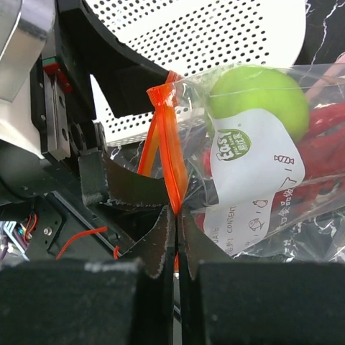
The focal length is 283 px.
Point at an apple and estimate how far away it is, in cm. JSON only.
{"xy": [257, 97], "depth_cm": 17.8}
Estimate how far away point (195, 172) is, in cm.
16.2
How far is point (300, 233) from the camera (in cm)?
31.4
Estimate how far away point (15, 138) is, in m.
0.11
